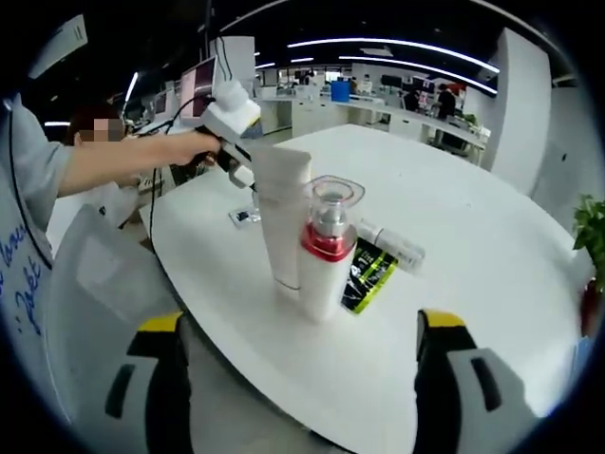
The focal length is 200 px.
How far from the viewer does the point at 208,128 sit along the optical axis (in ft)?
0.739

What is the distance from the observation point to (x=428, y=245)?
1.002 feet

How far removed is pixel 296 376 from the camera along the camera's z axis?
6.55 inches

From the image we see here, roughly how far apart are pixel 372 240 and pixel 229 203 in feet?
0.994

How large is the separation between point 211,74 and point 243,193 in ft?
1.381

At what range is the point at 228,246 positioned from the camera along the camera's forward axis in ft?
1.039

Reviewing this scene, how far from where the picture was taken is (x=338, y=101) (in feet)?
7.698

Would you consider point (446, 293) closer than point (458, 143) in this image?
Yes

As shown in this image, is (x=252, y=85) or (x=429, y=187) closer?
(x=429, y=187)

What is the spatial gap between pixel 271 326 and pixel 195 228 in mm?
251

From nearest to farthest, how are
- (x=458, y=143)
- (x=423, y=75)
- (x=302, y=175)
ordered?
(x=302, y=175) < (x=458, y=143) < (x=423, y=75)

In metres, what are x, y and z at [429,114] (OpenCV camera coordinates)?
(2.480, -2.184, 2.836)

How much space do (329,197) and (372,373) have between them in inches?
7.52

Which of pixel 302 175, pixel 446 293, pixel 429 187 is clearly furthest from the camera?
pixel 429 187

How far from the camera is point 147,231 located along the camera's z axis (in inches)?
13.62

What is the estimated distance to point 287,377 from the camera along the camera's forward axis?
0.544 feet

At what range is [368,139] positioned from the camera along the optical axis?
0.813 m

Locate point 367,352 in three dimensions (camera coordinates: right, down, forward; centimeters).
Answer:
(7.3, 14.1, 18.3)

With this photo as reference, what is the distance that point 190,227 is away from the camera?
14.00 inches

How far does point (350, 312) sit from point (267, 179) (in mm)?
182

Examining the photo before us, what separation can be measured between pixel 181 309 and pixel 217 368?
104mm

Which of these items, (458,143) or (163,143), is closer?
(163,143)

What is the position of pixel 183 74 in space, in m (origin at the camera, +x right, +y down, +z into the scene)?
(-0.494, -0.636, 0.535)
